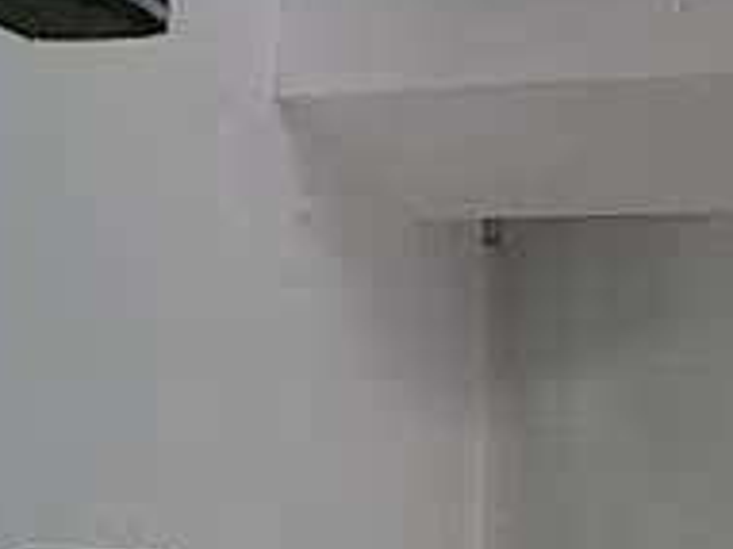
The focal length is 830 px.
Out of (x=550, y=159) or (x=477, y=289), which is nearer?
(x=550, y=159)

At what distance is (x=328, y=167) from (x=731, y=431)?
57.8cm

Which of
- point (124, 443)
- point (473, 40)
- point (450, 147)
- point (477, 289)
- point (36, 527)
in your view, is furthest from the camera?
point (477, 289)

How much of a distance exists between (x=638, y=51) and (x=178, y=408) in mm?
325

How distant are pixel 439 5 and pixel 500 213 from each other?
0.875 ft

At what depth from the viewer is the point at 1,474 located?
36.0 centimetres

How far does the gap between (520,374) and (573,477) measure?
140mm

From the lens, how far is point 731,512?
0.876 metres

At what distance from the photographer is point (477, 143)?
593mm

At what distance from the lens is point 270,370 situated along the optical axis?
54.8 cm

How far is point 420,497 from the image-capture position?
798 millimetres

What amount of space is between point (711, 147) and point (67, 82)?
397mm

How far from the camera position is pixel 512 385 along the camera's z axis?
99.8cm

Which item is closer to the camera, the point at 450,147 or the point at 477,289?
the point at 450,147

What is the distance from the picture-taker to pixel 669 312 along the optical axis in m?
0.950

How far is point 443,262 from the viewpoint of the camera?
2.875 feet

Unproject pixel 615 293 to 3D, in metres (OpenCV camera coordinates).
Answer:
(0.304, 0.023, 0.978)

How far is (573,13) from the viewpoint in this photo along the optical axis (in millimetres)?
489

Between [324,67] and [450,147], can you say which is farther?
[450,147]

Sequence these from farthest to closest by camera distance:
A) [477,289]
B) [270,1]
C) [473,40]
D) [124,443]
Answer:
1. [477,289]
2. [270,1]
3. [473,40]
4. [124,443]

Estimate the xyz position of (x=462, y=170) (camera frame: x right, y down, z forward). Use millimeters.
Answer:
(77, -81, 650)

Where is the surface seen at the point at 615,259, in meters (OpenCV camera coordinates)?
(0.307, -0.020, 0.987)

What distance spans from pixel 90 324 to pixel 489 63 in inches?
10.46
